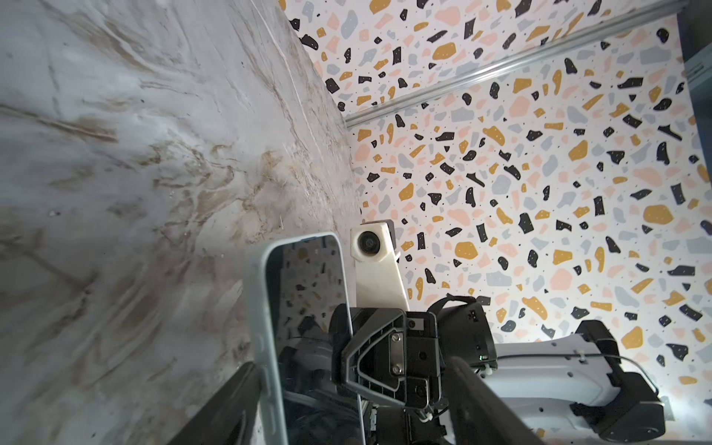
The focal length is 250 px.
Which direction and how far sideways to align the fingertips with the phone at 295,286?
Estimate: 25 millimeters to the left.
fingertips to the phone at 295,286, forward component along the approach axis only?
Estimated 26 millimeters.
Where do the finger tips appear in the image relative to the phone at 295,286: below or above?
The finger tips appear below the phone at 295,286 in the image.
